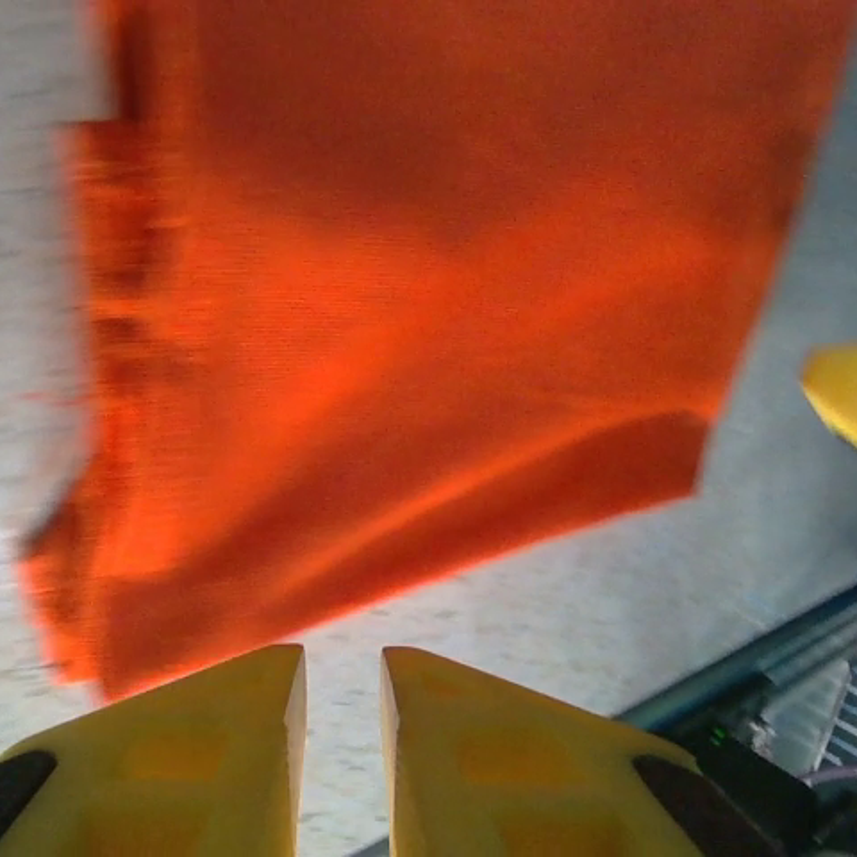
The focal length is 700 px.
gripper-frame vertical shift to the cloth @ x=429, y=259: Up: 3 cm
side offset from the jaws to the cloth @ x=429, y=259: Right: 2 cm
